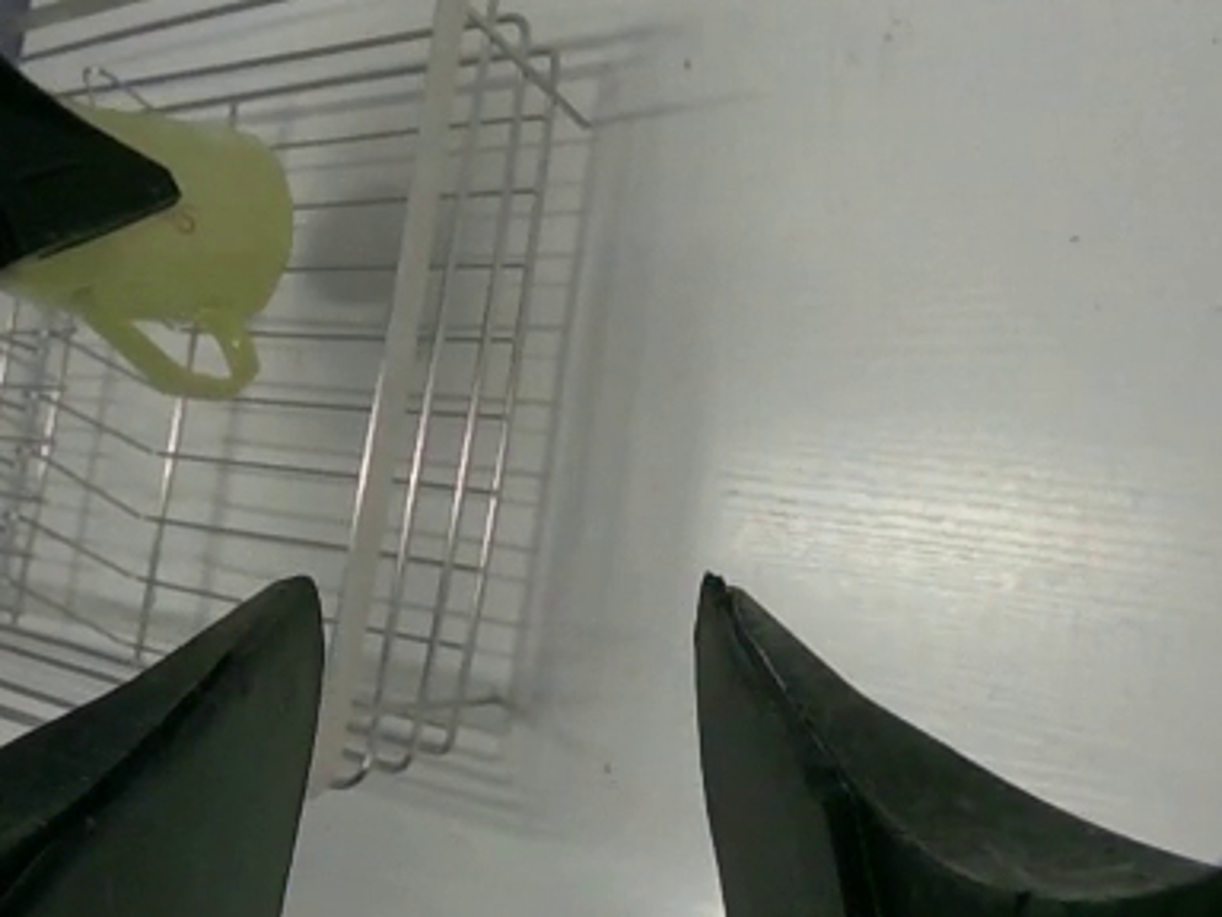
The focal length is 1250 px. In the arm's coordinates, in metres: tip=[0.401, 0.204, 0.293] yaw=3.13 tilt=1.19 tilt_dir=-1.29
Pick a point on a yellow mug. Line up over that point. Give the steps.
Yellow mug: at (157, 227)
Spot straight below the gripper: (1094, 689)
Offset right in the picture ≈ -0.284 m
Offset up in the picture ≈ 0.173 m
Picture right, in the arm's axes = (cos(yaw), sin(yaw)) = (cos(3.13), sin(3.13)) = (-1.000, 0.012)
Picture up, in the arm's axes = (-sin(yaw), cos(yaw)) = (-0.012, -1.000)
Move = offset right × picture right + offset up × picture up = -0.284 × (-1.000, 0.012) + 0.173 × (-0.012, -1.000) = (0.282, -0.176) m
New position = tip + move = (0.401, 0.204) + (0.282, -0.176) = (0.683, 0.028) m
Distance to move = √(0.282² + (-0.176)²) = 0.332 m
Lined up before the move (within 0.02 m)? 0.332 ≥ 0.02, so no
